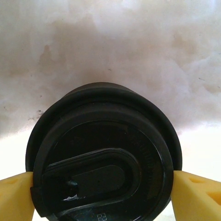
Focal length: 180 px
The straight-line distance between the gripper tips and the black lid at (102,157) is 1.7 cm.
